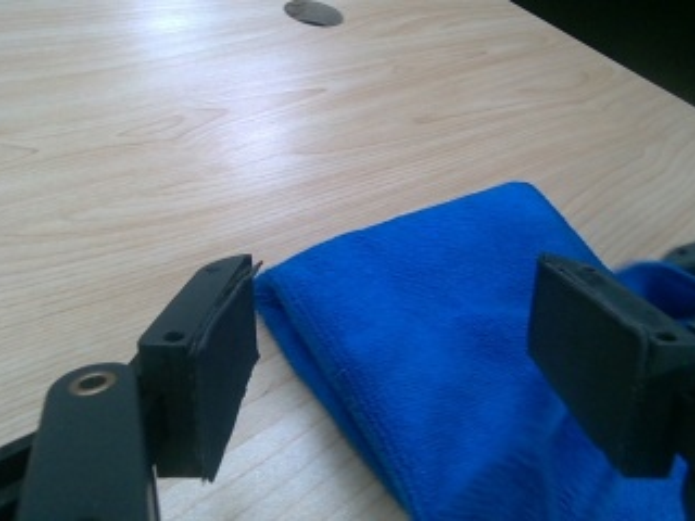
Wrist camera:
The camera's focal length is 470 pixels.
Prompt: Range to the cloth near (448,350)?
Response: About 17.2 cm.

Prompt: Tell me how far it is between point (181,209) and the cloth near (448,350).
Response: About 13.4 cm.

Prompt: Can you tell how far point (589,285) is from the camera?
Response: About 8.7 cm.

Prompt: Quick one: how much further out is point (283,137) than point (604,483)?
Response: About 11.0 cm.

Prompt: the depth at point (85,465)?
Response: About 5.0 cm.

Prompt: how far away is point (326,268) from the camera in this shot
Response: About 17.5 cm.

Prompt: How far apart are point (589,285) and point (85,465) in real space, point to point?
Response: About 8.3 cm.

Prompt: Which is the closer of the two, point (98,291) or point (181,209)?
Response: Point (98,291).

